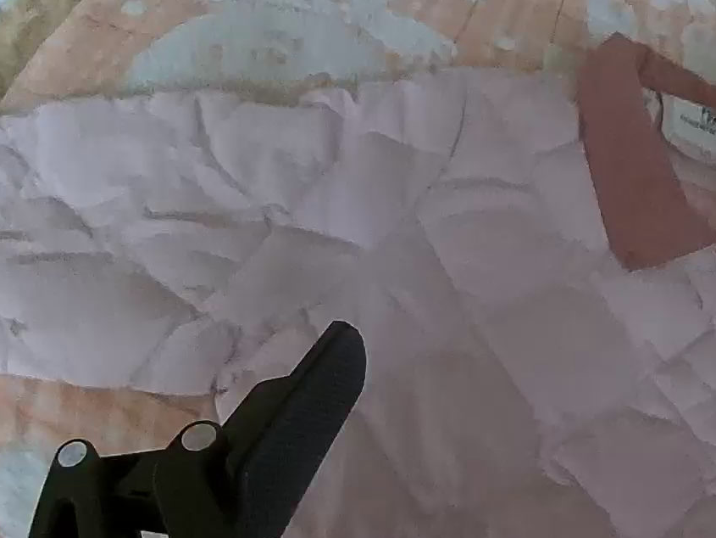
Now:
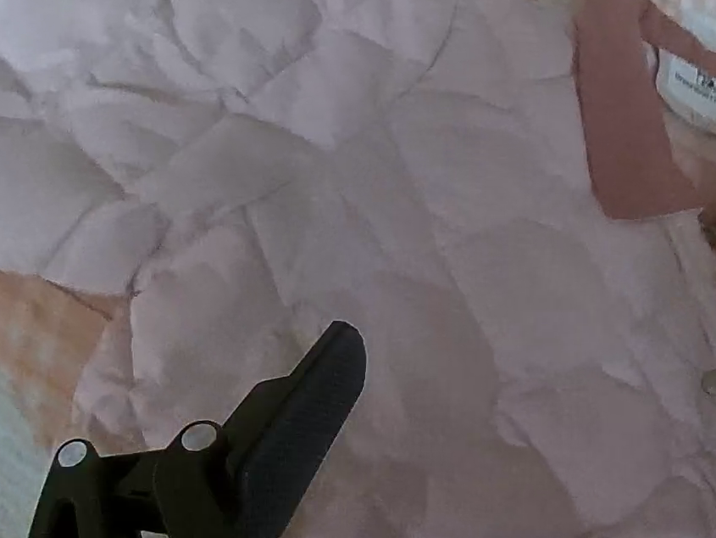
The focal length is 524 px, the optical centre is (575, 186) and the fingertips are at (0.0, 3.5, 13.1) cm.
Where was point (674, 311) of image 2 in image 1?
[699, 346]
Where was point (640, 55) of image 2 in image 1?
[642, 106]
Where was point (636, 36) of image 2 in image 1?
[637, 87]
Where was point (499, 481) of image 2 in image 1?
[548, 515]
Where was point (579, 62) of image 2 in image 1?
[584, 126]
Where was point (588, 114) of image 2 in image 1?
[598, 176]
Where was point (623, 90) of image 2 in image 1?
[629, 145]
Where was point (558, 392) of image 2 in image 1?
[595, 434]
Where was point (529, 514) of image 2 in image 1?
out of view
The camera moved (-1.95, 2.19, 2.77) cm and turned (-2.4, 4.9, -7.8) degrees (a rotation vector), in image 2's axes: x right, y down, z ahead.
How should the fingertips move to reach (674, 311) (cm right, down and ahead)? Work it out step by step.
Match in image 1: (699, 346)
Lens distortion: small
Without the rotation = (699, 346) rotated by (2.4, -4.9, 7.8) degrees = (631, 332)
Disparity in x = 631 - 674 = -43 px
Pixels from centre = 631 - 575 = 56 px
Depth = (focal length × move right - pixels from centre × move ahead) / disparity = (524 × (-1.95) - 56 × 2.77) / (-43) = (-1021.8 - 155.12) / (-43) = -1176.92 / (-43) = 27.4 cm
Right of the camera ≈ 5.4 cm
Down from the camera ≈ 6.8 cm
Offset = (right, down, depth) - fingertips = (5.4, 6.8, 27.4) - (0.0, 3.5, 13.1) = (5.4, 3.3, 14.3) cm
Between the fingers? no
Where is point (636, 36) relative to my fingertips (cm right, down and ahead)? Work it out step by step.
Match in image 1: (637, 87)
Lens distortion: too large to triangulate
Estimated depth ≈ 34.9 cm
Right of the camera ≈ 4.2 cm
Down from the camera ≈ -10.3 cm
Offset = (right, down, depth) - fingertips = (4.2, -10.3, 34.9) - (0.0, 3.5, 13.1) = (4.2, -13.8, 21.8) cm
Between the fingers? no
